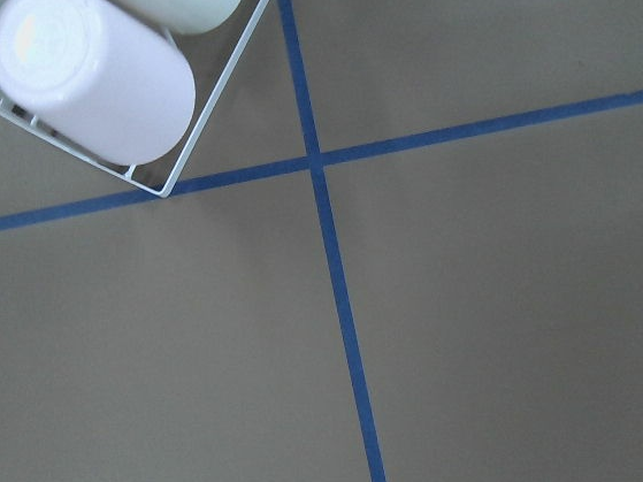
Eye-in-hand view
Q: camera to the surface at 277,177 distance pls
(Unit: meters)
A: Estimated at 0.387 m.
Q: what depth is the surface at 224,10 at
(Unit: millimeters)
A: It's roughly 306 mm from the lens.
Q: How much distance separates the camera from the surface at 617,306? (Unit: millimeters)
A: About 384 mm from the camera.
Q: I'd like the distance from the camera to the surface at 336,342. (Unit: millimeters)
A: 379 mm.
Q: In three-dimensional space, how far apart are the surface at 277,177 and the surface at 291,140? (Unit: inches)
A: ~1.1 in
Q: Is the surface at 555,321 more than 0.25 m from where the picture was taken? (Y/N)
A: Y.
